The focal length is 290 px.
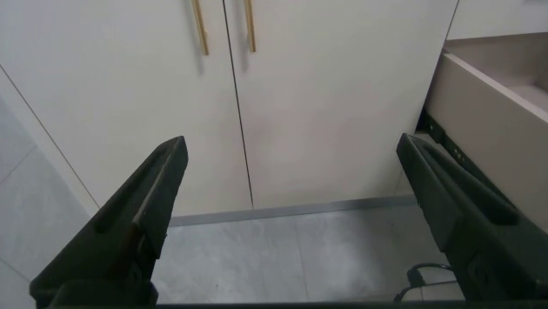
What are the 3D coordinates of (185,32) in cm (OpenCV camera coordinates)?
(-15.3, -21.1, 48.6)

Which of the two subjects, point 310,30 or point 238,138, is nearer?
point 310,30

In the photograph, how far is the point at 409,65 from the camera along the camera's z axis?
1.862 feet

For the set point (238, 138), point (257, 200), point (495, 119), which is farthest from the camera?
point (257, 200)

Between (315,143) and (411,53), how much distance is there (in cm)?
27.2

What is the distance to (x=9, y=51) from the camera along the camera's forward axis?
1.546ft

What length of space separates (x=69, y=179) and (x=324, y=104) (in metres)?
0.616

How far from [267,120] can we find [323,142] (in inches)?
5.85

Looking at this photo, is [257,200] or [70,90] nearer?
[70,90]

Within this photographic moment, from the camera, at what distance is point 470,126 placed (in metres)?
0.527

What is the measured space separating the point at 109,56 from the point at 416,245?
891mm

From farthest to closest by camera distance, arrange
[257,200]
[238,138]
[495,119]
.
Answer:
1. [257,200]
2. [238,138]
3. [495,119]

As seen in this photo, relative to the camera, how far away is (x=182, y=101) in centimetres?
56.8

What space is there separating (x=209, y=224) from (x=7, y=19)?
67.7cm

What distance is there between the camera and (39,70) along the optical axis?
0.496m

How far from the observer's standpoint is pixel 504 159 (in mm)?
460

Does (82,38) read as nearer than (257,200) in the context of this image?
Yes

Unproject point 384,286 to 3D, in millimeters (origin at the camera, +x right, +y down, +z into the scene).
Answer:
(289, 345, 726)

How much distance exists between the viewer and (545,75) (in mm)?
700

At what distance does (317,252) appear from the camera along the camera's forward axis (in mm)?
813

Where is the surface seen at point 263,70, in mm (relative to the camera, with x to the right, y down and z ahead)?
(-21, -162, 546)

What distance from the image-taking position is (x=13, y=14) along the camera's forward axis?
438 mm

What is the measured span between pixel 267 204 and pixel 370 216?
0.349 m
